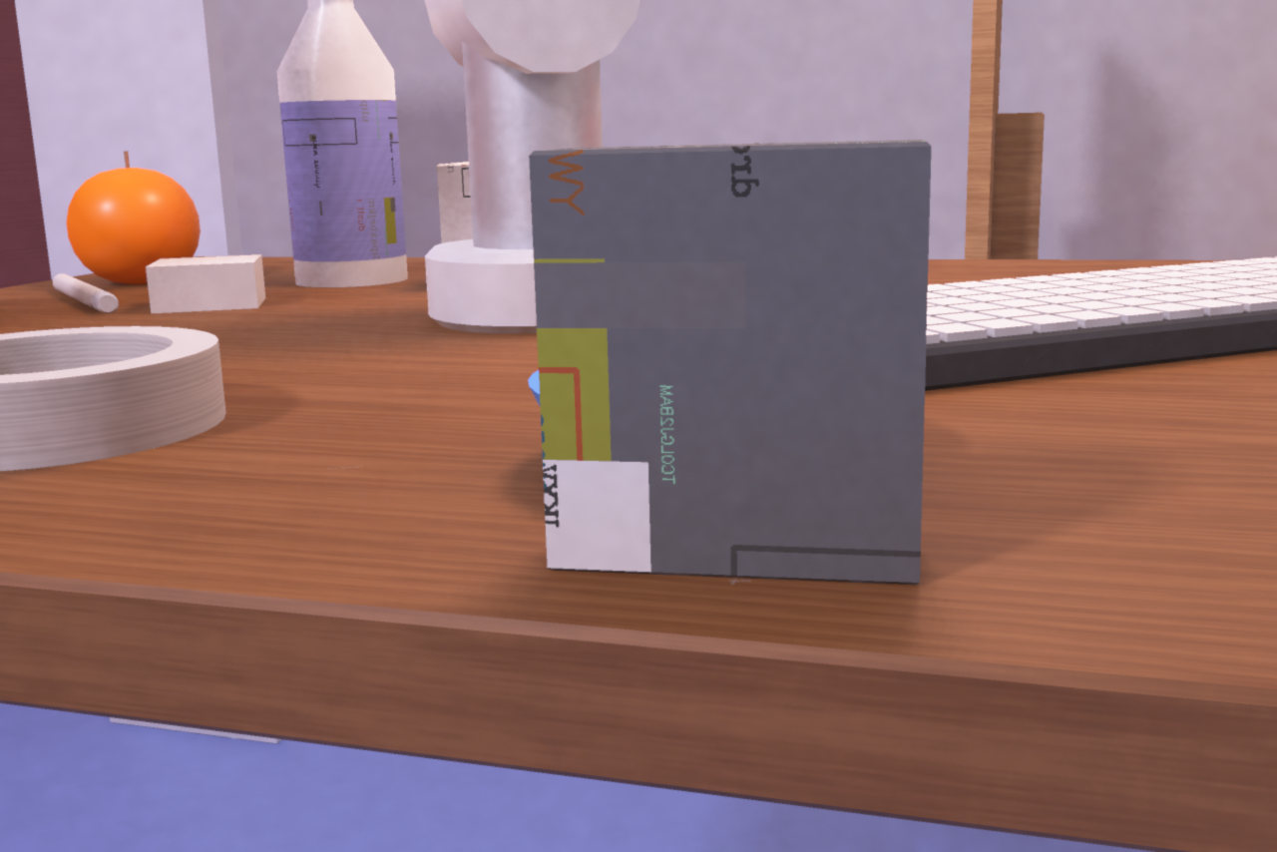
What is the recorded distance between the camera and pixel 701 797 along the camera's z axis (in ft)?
6.349

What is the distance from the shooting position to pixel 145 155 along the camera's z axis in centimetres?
195.1

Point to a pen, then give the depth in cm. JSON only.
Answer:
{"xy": [86, 293], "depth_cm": 67.1}

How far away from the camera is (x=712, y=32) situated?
2.928 metres

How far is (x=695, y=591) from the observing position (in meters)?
0.239

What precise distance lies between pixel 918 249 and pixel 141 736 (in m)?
2.233

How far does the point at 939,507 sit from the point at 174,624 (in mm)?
166

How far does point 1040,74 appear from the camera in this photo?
2.722 meters

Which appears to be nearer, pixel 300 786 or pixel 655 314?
pixel 655 314

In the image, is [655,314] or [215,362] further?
[215,362]

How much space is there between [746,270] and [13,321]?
0.522 meters

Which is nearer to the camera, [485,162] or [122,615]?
[122,615]

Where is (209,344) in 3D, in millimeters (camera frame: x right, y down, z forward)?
(-133, -25, 392)

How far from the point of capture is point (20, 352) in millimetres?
417

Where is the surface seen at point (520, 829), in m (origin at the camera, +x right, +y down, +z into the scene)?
(-0.174, 0.595, 1.860)

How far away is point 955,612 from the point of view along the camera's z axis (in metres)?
0.226

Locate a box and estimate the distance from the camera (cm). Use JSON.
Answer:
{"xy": [733, 358], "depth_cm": 23.5}

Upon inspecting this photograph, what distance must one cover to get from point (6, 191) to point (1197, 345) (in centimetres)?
361.0

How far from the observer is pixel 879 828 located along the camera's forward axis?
1837mm
